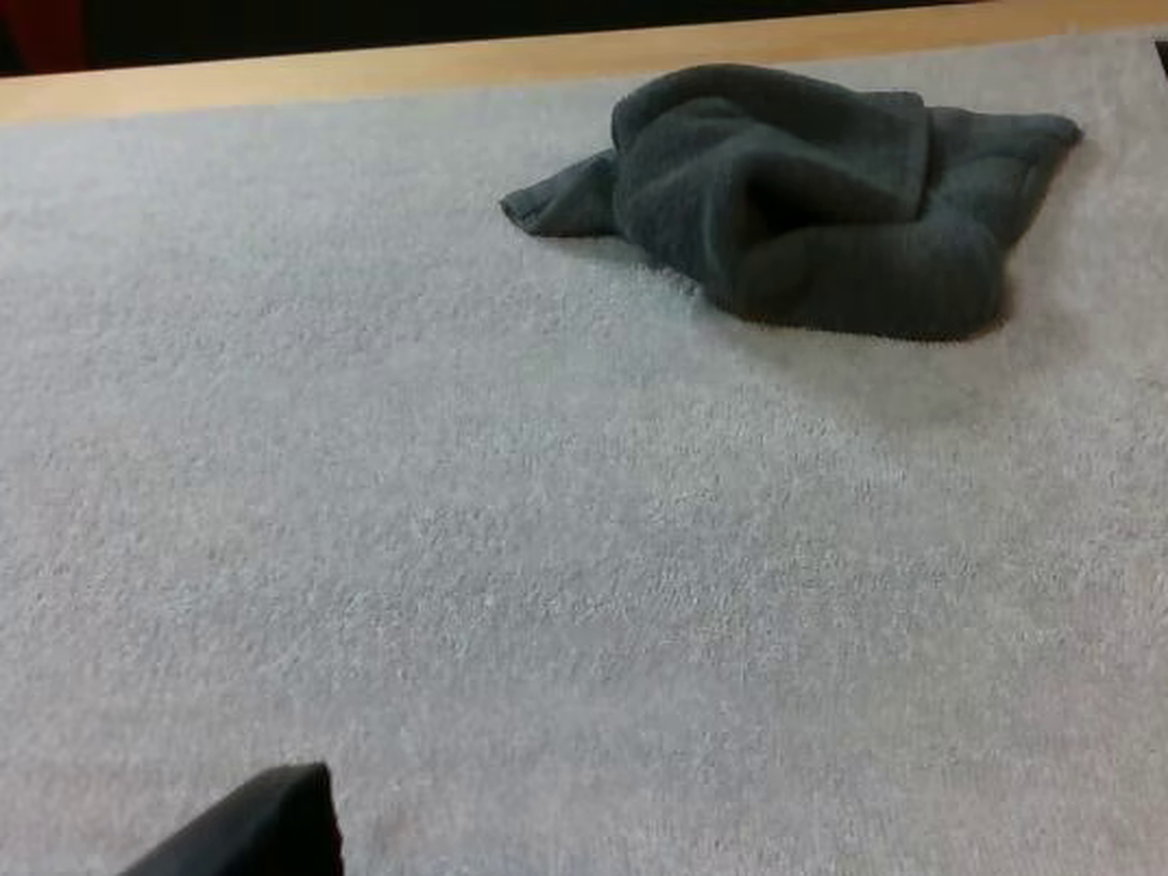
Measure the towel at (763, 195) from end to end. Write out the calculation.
Physical span ≈ 19.6 cm
Endpoints: (576, 165), (1019, 236)
Apparent span = √((1019 - 576)² + (236 - 165)²) = 449 px
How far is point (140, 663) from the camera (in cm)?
43.4
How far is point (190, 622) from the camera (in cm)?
44.4
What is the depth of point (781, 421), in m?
0.48
